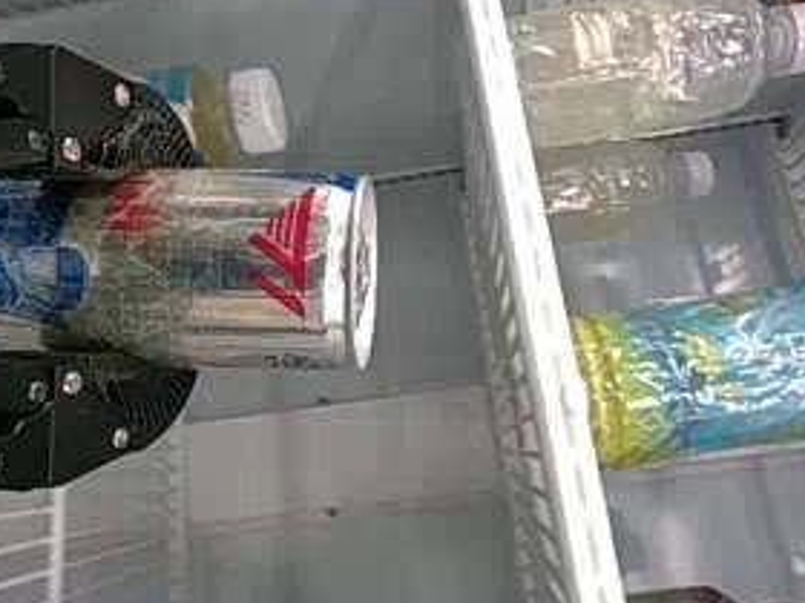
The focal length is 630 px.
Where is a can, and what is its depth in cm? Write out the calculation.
Position in the image: (182, 268)
Edge pixels: (126, 179), (126, 351)
Apparent size = 351 - 179 = 172 px
Physical size ~ 4.3 cm
Distance = focal length * physical size / apparent size = 630 * 4.3 / 172 = 15.8 cm
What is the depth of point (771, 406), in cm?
23.1
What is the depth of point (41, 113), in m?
0.13
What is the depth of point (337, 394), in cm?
54.3
